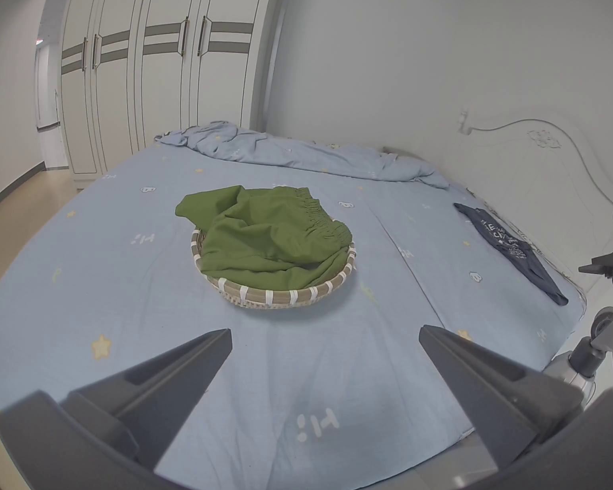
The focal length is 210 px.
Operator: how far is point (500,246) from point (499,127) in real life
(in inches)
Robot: Roughly 37.7 inches
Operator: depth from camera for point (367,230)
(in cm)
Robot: Roughly 54.6 centimetres
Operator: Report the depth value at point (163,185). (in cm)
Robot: Roughly 55.6 centimetres
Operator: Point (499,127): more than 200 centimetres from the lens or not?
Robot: No
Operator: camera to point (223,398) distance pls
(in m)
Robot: Roughly 0.206 metres
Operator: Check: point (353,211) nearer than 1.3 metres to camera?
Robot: Yes
